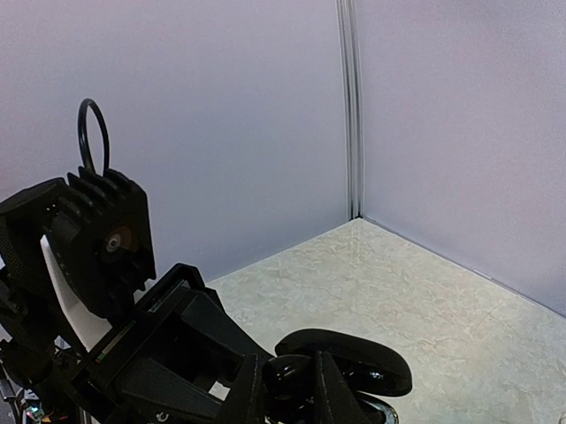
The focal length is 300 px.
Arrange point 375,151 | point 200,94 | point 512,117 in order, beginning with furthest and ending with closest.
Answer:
point 375,151
point 200,94
point 512,117

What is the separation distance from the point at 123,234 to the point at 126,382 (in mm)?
68

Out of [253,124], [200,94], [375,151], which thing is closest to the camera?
[200,94]

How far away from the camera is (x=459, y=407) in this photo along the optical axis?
0.283 meters

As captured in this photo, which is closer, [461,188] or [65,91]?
[65,91]

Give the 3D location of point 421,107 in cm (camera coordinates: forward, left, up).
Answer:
(55.0, -28.1, 21.2)

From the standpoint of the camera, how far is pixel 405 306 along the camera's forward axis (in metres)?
0.471

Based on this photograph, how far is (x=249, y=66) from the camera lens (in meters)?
0.553

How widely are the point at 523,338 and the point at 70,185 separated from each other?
0.566m

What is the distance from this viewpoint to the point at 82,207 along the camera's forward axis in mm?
78

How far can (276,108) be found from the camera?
618 mm

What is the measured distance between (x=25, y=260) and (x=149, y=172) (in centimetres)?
41.0

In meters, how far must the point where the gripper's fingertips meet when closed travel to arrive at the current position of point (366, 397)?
0.034

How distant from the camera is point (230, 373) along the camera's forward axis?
0.141m

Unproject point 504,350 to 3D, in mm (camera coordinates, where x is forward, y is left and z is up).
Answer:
(340, -335, -213)

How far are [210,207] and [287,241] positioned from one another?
22.9cm

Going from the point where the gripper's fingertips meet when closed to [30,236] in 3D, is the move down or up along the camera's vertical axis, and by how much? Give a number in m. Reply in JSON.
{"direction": "up", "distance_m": 0.038}

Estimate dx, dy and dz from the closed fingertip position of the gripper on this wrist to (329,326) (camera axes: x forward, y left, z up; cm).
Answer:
(36.5, -7.2, -13.3)

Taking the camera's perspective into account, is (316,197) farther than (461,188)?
Yes

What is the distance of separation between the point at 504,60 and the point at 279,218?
58.0 cm

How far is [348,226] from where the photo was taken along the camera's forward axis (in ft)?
2.453

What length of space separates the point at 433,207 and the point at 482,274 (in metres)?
0.181

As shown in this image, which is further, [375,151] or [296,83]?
[375,151]

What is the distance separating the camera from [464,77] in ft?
1.451

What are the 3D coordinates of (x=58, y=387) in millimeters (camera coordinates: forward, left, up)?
(294, 321, -252)

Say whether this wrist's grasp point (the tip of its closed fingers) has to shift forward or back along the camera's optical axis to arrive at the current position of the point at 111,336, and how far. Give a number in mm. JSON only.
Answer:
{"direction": "forward", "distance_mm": 29}

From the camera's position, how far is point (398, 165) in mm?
652
